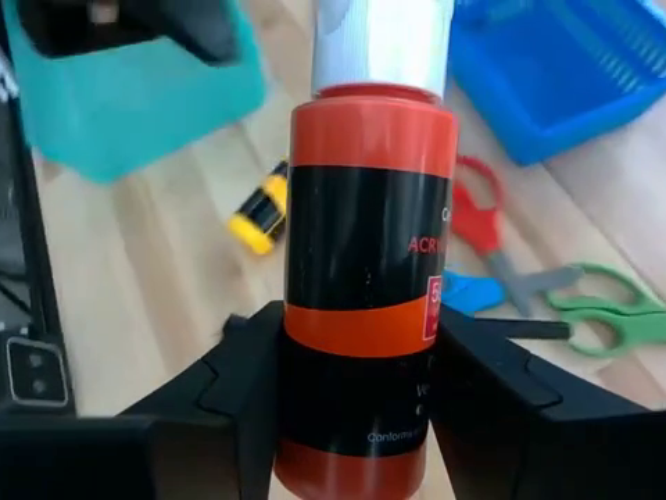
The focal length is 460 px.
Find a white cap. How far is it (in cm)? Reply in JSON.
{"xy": [382, 36], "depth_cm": 7.7}
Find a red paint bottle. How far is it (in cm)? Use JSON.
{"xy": [376, 127], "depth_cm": 7.6}
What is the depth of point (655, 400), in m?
0.245
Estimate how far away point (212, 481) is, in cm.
5.1
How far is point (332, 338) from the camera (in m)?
0.081
